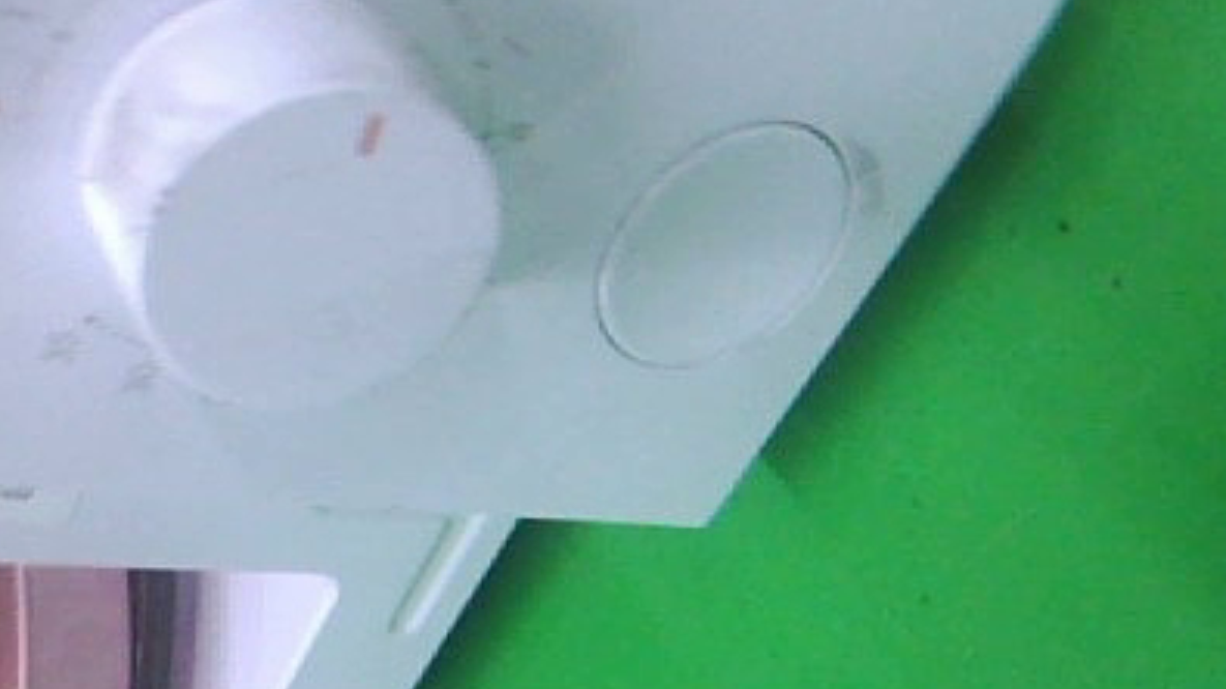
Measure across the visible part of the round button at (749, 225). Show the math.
Physical size ≈ 3.3 cm
Endpoints: (623, 353), (831, 144)
Apparent size = √((831 - 623)² + (353 - 144)²) = 295 px
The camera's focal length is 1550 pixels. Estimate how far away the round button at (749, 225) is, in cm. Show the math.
Distance from the camera = focal length · physical size / apparent size = 1550 · 3.3 / 295 = 17.3 cm
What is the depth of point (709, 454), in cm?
21.1
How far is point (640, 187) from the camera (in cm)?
17.0
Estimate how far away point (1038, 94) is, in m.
0.201
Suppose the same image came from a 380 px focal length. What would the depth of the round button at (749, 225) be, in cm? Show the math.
Distance from the camera = focal length · physical size / apparent size = 380 · 3.3 / 295 = 4.3 cm
